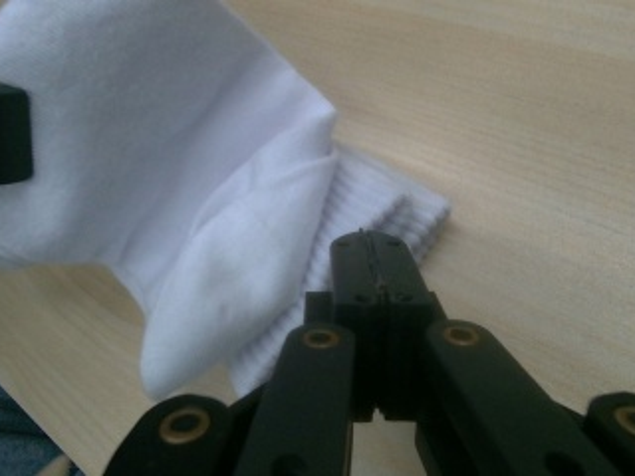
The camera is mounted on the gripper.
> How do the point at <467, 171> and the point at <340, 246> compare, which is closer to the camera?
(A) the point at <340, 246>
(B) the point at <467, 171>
A
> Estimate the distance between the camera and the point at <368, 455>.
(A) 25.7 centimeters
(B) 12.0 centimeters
B
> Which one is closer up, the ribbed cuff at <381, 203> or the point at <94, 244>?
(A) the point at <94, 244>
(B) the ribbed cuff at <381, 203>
B
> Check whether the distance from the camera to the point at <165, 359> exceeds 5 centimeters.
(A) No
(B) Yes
B
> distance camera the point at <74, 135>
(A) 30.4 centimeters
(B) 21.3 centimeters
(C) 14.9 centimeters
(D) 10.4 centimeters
D
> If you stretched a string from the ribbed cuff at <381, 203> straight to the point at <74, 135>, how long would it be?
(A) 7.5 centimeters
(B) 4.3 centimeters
A
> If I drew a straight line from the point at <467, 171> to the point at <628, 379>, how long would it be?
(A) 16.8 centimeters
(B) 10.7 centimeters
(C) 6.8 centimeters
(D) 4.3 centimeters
C
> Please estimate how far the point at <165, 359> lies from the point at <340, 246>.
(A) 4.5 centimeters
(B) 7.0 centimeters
A
